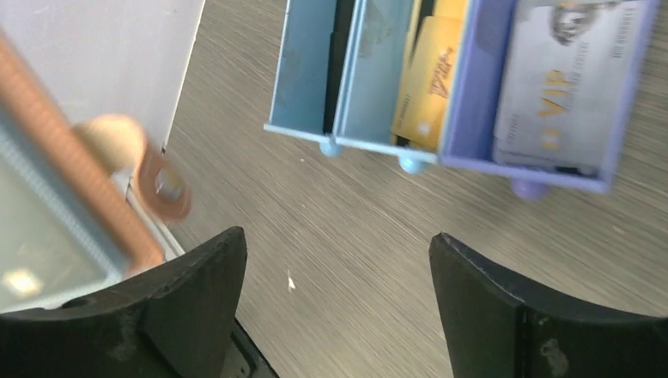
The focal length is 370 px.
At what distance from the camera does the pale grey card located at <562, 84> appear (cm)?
20.6 cm
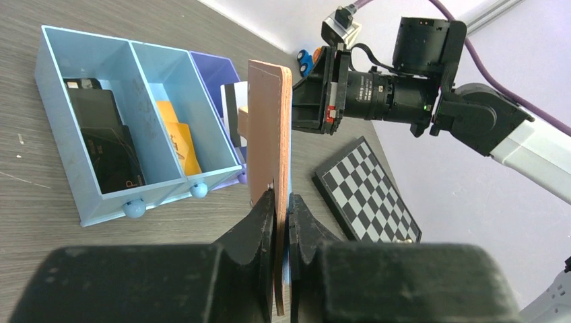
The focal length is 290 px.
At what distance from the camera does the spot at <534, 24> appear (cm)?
73.2 cm
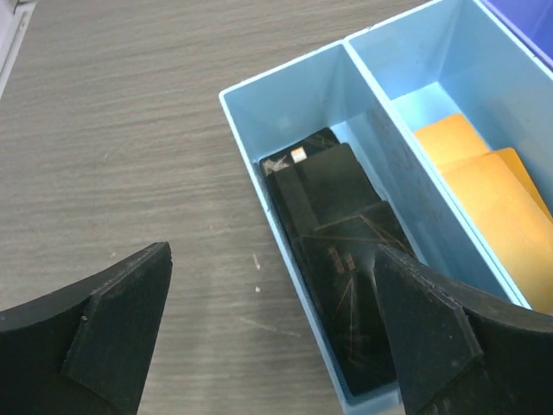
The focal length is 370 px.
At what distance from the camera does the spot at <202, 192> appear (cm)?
26.3 cm
